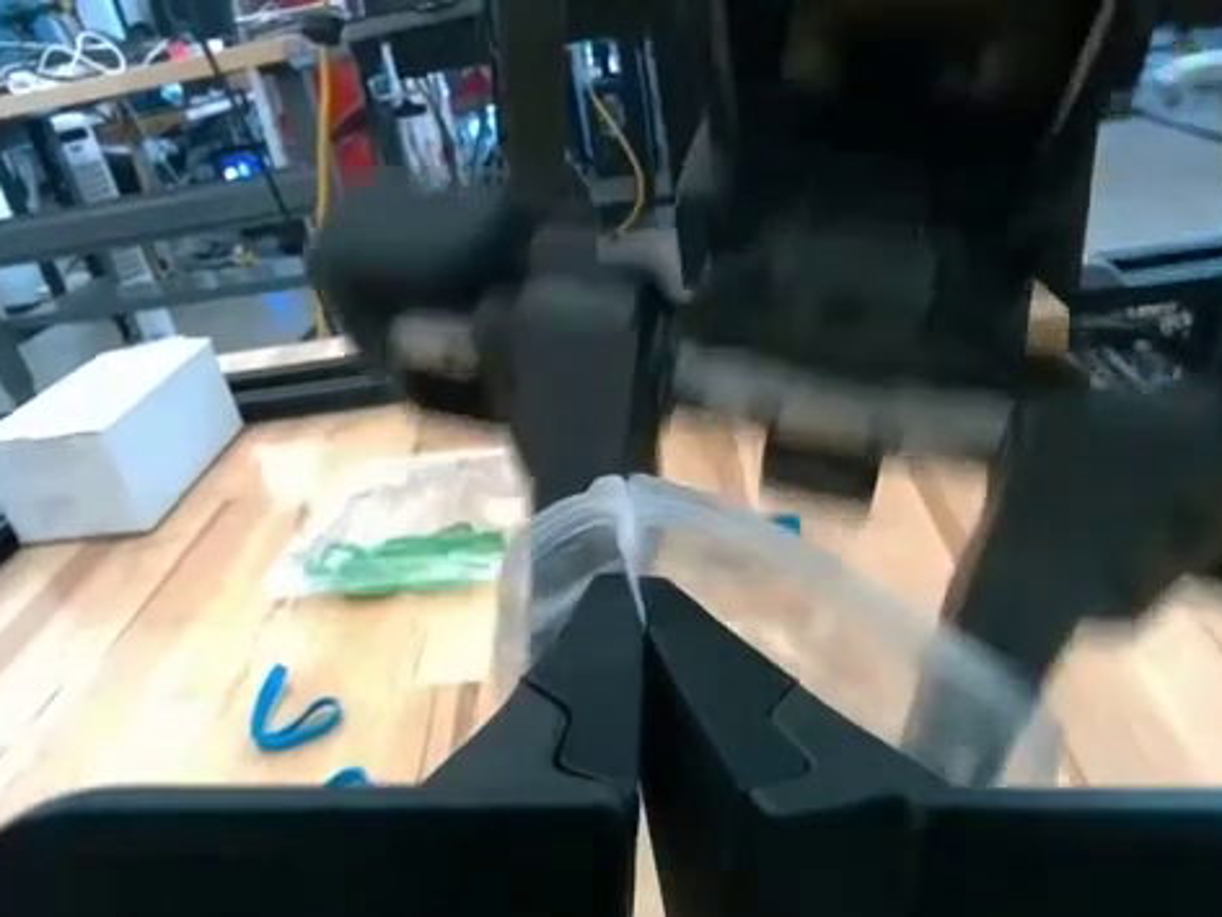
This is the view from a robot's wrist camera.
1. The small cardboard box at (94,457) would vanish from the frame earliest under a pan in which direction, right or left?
right
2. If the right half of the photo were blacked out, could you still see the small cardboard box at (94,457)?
yes
